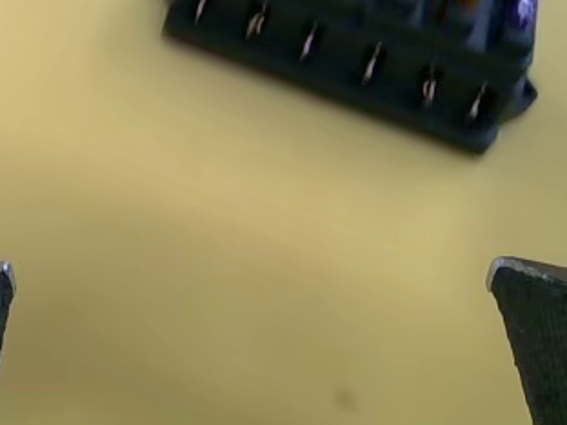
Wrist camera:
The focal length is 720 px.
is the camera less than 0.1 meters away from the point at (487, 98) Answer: no
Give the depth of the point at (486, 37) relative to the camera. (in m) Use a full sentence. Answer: The point at (486, 37) has a depth from the camera of 0.191 meters.
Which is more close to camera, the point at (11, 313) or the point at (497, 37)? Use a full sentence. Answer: Comparing the point at (11, 313) with the point at (497, 37), the nearer to the camera is the point at (11, 313).
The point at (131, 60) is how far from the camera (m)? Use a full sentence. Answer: Seen from the camera, the point at (131, 60) lies at a depth of 0.186 meters.
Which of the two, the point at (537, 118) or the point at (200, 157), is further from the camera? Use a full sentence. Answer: In this photo, of the point at (537, 118) and the point at (200, 157), the more distant one is the point at (537, 118).
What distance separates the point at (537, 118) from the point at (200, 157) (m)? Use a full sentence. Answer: The real-world distance between the point at (537, 118) and the point at (200, 157) is approximately 0.102 meters.
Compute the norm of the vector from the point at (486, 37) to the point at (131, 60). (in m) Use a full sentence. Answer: The point at (486, 37) and the point at (131, 60) sit about 0.091 meters from each other.
